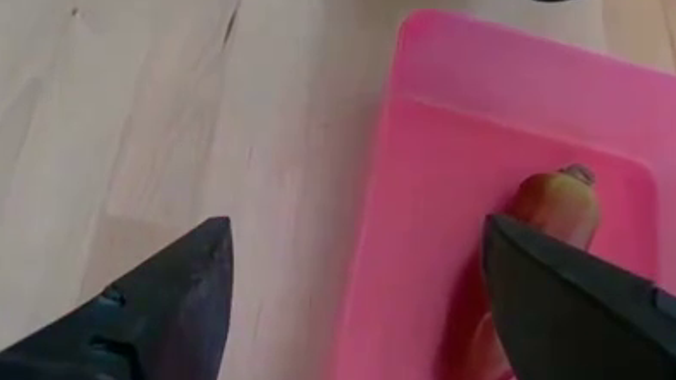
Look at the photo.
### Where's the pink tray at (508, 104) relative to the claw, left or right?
I'd say right.

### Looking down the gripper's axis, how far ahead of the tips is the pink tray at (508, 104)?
Estimated 0.201 m.

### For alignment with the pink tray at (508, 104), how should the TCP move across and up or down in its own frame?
It's 0.104 m to the right and 0.028 m down in the gripper's frame.

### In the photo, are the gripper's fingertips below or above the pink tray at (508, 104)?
The gripper's fingertips appear below the pink tray at (508, 104) in the photo.

